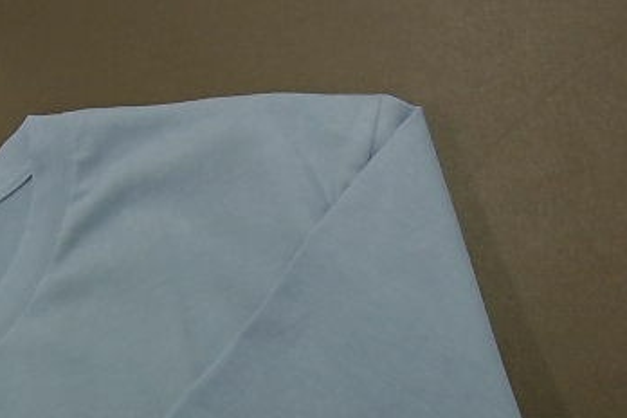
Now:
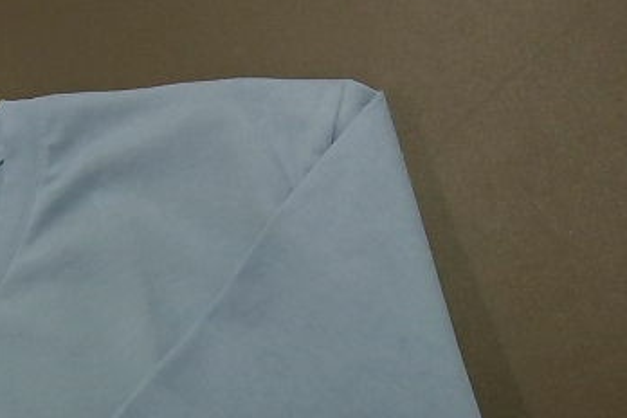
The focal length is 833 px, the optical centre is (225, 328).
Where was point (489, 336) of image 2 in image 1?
[534, 355]
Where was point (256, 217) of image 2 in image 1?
[292, 233]
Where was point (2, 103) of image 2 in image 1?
[30, 118]
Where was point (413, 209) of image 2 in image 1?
[454, 226]
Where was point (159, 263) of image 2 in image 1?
[193, 281]
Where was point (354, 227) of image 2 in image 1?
[393, 245]
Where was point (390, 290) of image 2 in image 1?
[432, 309]
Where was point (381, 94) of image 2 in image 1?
[419, 110]
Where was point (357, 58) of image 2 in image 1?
[393, 73]
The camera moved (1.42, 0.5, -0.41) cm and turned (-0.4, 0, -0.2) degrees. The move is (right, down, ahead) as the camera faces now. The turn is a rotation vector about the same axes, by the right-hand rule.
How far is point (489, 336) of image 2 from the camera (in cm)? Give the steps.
Same point in image 1: (534, 355)
Lens distortion: small
Without the rotation = (534, 355) rotated by (0.4, 0, 0.2) degrees = (534, 350)
Disparity in x = 534 - 489 = 45 px
Pixels from centre = 534 - 225 = 309 px
Depth = (focal length × move right - pixels from centre × move ahead) / disparity = (833 × 1.42 - 309 × (-0.41)) / 45 = (1182.86 - (-126.69)) / 45 = 1309.55 / 45 = 29.1 cm
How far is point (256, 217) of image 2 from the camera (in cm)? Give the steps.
Same point in image 1: (292, 233)
Lens distortion: small
Without the rotation = (292, 233) rotated by (0.4, 0, 0.2) degrees = (292, 227)
Disparity in x = 292 - 256 = 36 px
Pixels from centre = 292 - 225 = 67 px
Depth = (focal length × move right - pixels from centre × move ahead) / disparity = (833 × 1.42 - 67 × (-0.41)) / 36 = (1182.86 - (-27.47)) / 36 = 1210.33 / 36 = 33.6 cm
